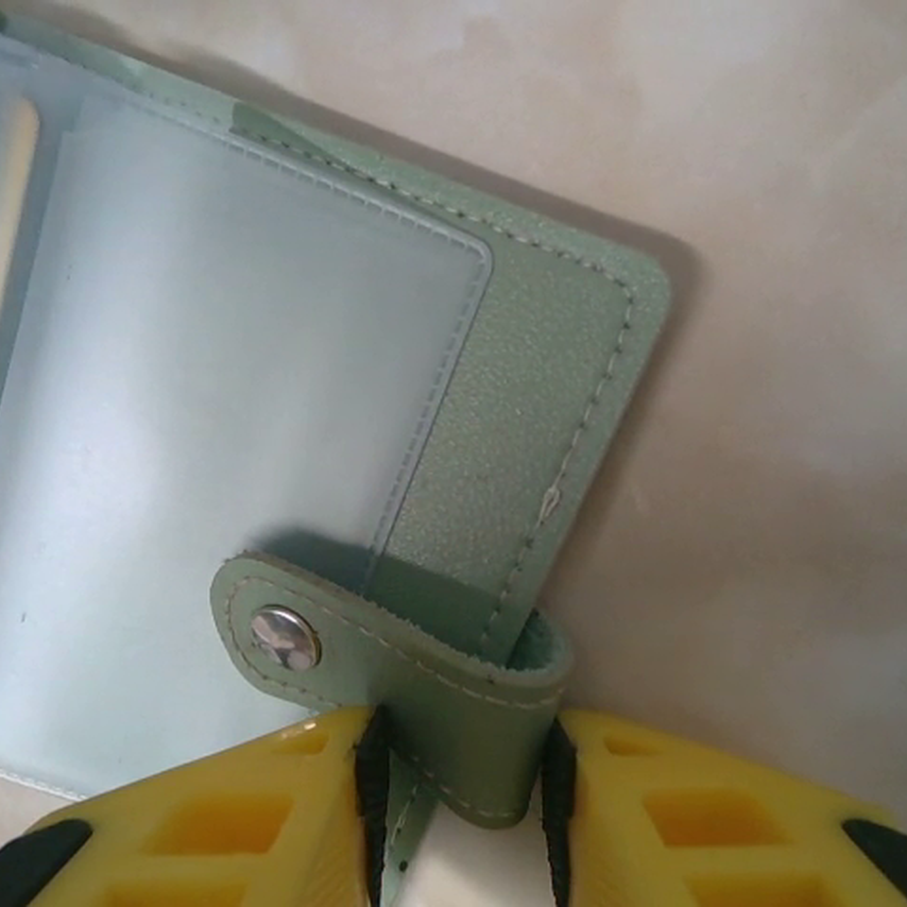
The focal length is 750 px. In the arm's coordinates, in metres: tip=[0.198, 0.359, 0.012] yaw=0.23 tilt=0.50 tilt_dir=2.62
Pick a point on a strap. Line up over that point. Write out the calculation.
Strap: pixel (473, 718)
Going straight down, the gripper lands at: (468, 742)
Gap right in the image: about 0.004 m
Gap up in the image: about 0.009 m
Image right, in the arm's axes = (cos(yaw), sin(yaw)) = (cos(0.23), sin(0.23)) = (0.974, 0.228)
Image up, in the arm's axes = (-sin(yaw), cos(yaw)) = (-0.228, 0.974)
Move = gap right * image right + gap up * image up = 0.004 * (0.974, 0.228) + 0.009 * (-0.228, 0.974) = (0.002, 0.010) m
Goal = tip + move = (0.198, 0.359) + (0.002, 0.010) = (0.200, 0.369) m
Length of the move = sqrt(0.002^2 + 0.010^2) = 0.010 m
Lined up before the move (within 0.02 m)? 0.010 < 0.02, so yes
